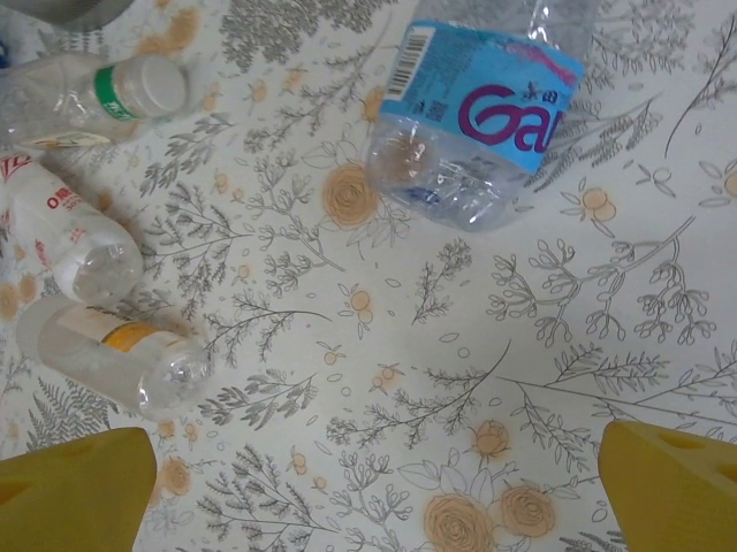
### The blue-labelled bottle at <478, 109> is how far from the camera in mm? Roughly is fine.
~192 millimeters

### I'm checking: the orange-labelled bottle at <115, 352> further than 200 millimeters from the camera?
yes

### Please report how much more distance separates the camera from the point at <169, 101> than from the point at <549, 285>. Answer in mm. Roughly is fine.
~90 millimeters

### Which object, the point at <434, 62> or the point at <357, 491>, has more distance to the camera?
the point at <357, 491>

### Give me the range from the camera to the point at <417, 499>. Answer in mm. Roughly is fine.
~258 millimeters

### Give me the depth of the point at <651, 383>. Answer in mm. Roughly is fine.
~207 millimeters

